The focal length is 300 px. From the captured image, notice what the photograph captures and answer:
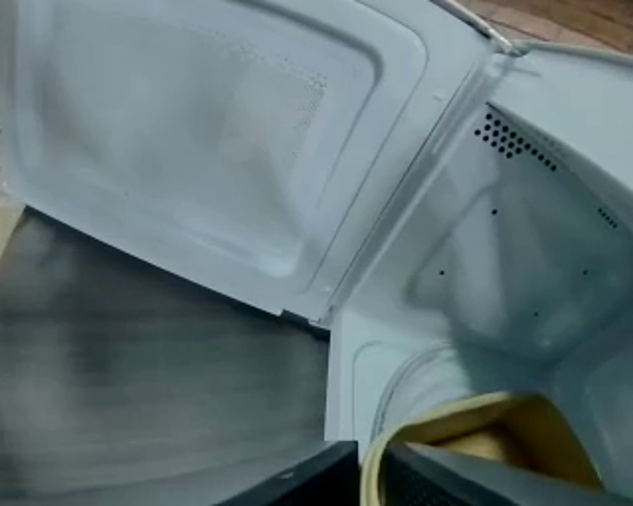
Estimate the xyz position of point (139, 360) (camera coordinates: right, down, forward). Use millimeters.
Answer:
(-128, 72, 195)

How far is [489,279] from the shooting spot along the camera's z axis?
0.21 metres

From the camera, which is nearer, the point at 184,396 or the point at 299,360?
the point at 184,396

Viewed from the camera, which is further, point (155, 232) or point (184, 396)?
point (155, 232)

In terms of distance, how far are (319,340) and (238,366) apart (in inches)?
2.79

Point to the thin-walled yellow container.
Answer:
(531, 429)

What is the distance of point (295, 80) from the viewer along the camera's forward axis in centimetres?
15.6

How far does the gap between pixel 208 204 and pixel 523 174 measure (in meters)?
0.21

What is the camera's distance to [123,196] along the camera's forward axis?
0.725ft

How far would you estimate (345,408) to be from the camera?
7.09 inches

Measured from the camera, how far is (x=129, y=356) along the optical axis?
19.5cm

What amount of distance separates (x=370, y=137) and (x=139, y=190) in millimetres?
170

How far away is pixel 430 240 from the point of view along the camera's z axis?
0.634ft

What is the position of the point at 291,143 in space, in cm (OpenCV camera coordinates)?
(-1.6, -6.5, 17.8)

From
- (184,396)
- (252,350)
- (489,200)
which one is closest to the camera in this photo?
(489,200)

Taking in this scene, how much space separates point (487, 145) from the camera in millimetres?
144

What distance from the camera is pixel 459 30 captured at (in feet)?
0.39

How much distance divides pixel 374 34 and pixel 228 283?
199 mm
